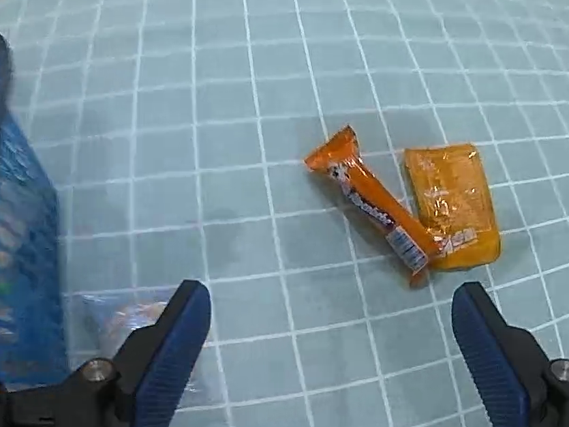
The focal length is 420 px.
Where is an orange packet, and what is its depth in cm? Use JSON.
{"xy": [414, 245], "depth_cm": 26.4}
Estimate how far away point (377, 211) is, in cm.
26.3
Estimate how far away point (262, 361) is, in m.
0.235
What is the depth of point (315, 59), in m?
0.342
